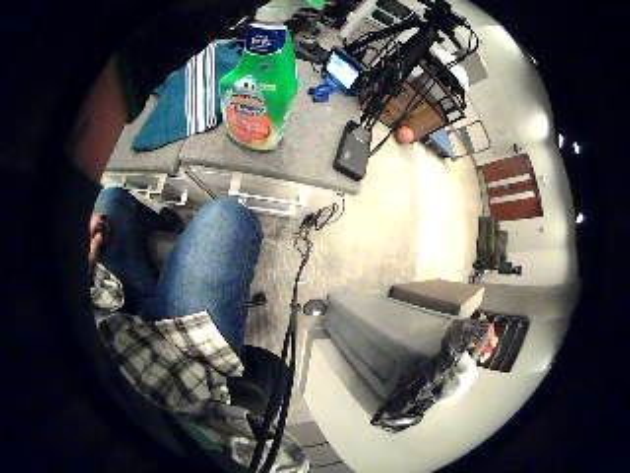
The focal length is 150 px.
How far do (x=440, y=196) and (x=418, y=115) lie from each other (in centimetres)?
87.6

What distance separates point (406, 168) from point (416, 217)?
1.521 feet

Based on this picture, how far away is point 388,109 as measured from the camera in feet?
3.168

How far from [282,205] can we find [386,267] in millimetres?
851

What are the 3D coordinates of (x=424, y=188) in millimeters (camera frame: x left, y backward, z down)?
(-1023, -1237, -389)

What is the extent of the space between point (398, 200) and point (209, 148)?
1237 millimetres

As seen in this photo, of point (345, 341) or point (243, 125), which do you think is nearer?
point (243, 125)

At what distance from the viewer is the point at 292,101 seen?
147 millimetres

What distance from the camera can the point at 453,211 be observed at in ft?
4.531

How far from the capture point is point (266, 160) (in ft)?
0.816

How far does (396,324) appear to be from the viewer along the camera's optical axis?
46.4 cm

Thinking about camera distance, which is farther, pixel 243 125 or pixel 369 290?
pixel 369 290

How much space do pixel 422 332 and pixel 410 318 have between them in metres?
0.138

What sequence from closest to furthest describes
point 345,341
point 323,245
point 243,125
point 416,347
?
point 243,125 < point 416,347 < point 345,341 < point 323,245

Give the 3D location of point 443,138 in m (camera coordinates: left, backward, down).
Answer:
(-1.537, -1.291, -1.102)

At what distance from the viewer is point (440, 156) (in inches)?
56.16

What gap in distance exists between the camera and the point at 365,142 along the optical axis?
302mm

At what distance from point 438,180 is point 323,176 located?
5.729 ft

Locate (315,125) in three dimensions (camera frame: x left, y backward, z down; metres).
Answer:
(0.008, -0.292, -0.231)

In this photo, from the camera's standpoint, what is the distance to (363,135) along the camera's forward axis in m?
0.303

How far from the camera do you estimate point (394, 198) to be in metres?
1.103

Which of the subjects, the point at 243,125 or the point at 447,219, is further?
the point at 447,219

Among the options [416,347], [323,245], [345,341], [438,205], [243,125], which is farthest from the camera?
[438,205]
